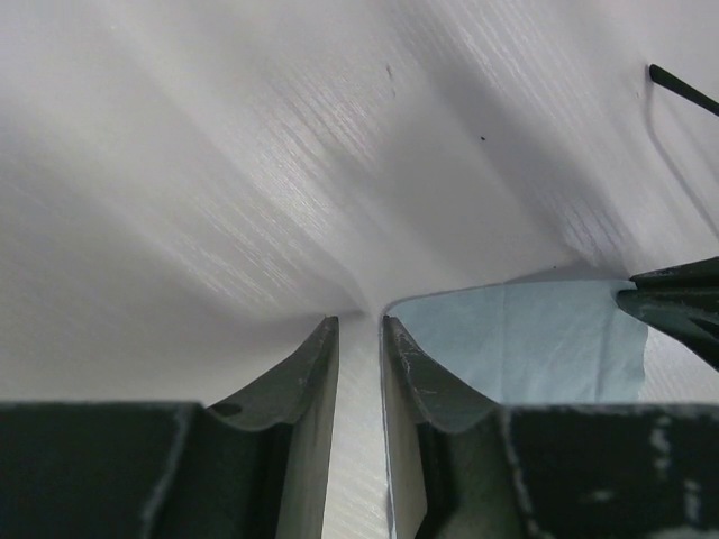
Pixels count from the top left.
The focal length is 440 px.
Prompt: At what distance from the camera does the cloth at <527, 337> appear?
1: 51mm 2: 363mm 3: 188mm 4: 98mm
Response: 3

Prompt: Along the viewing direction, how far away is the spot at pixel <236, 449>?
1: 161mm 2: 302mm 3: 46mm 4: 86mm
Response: 3

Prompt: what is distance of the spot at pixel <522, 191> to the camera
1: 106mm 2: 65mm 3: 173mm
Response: 3

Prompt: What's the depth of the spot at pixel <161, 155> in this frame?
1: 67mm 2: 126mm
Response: 2

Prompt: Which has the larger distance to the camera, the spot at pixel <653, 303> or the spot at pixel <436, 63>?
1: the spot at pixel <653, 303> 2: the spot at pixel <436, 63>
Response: 1

